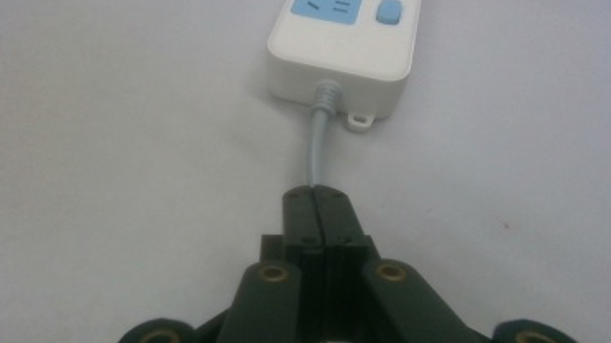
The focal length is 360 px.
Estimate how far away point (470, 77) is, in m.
0.205
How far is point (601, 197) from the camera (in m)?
0.168
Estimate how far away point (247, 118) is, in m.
0.186
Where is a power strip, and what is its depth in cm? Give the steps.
Pixel: (342, 38)
Opposite edges: (268, 62), (411, 62)
Apparent span = 411 - 268 = 143 px
Physical span ≈ 6.7 cm
Depth = focal length × physical span / apparent span = 360 × 6.7 / 143 = 16.9 cm
